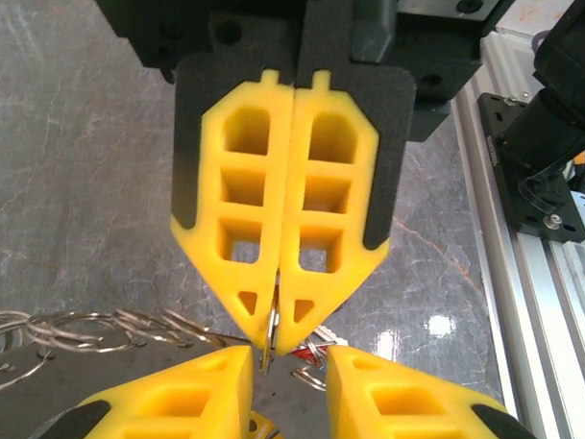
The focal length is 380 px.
Relative to the camera, the spot at 354,301 sits at a depth of 25.7 centimetres.
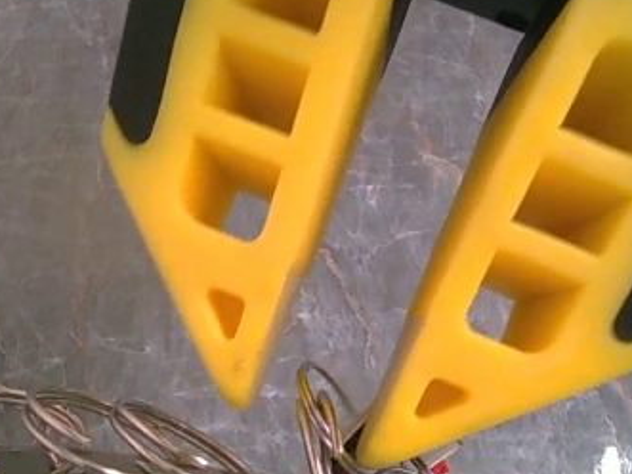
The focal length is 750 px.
Relative to the camera, the spot at 121,320 sits at a depth of 27.2 centimetres.
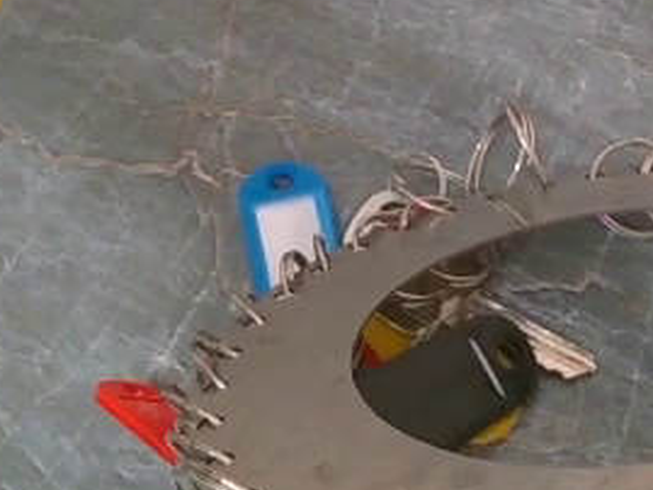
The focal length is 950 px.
Relative to the camera, the spot at 270,61 sits at a depth of 25.6 centimetres.
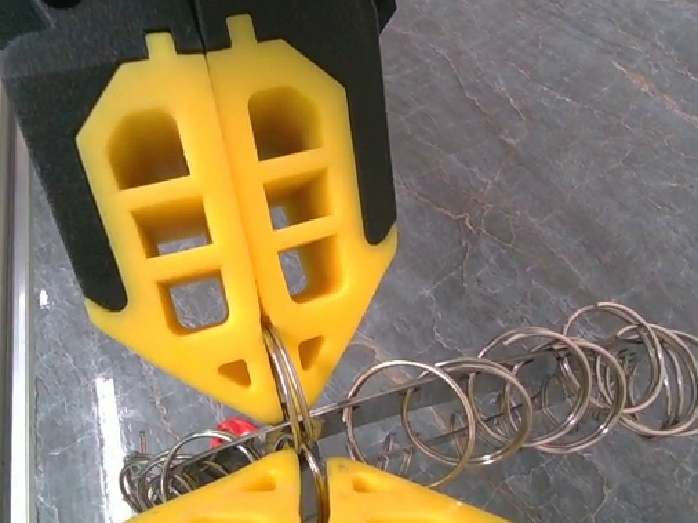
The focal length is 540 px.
Relative to the camera, the spot at 220,362 sits at a depth of 8.9 centimetres.
